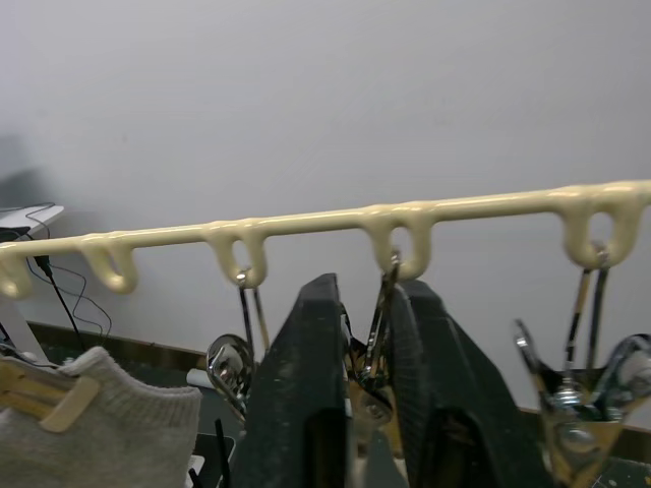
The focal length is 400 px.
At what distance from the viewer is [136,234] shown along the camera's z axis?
0.421 feet

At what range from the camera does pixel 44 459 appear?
16.2cm

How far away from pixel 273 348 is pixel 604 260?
0.099 m

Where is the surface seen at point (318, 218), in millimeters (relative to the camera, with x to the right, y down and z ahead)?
(-2, -7, 114)

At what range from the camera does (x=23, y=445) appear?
6.29 inches

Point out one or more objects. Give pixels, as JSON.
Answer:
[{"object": "clip", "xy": [374, 347]}]

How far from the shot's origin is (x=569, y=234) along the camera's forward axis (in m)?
0.106

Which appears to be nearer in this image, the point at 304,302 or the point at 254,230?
the point at 304,302

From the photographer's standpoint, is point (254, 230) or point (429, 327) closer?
point (429, 327)

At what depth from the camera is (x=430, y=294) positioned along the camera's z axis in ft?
0.277

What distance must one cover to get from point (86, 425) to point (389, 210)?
0.161 m

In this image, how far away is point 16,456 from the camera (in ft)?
0.530

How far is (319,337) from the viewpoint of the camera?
7.2 centimetres

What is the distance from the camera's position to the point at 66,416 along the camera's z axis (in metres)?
0.163

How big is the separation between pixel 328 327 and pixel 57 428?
0.154 m

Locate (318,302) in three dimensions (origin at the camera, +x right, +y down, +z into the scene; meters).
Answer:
(-0.001, 0.013, 0.082)

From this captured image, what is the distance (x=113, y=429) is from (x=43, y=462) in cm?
2.6
